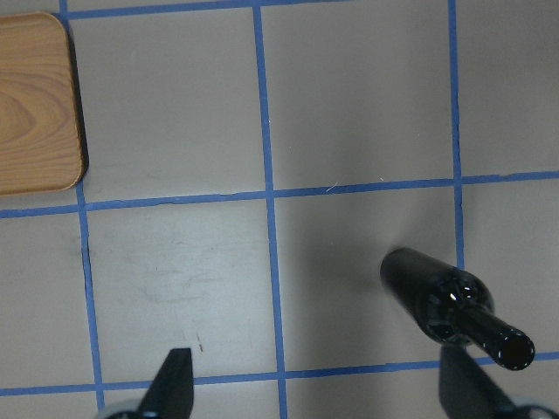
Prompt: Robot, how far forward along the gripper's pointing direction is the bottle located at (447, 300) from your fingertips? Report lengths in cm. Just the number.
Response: 18.9

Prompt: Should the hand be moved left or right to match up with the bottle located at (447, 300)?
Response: right

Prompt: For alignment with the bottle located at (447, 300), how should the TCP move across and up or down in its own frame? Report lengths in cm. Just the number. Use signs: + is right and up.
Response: [13.2, -4.1]

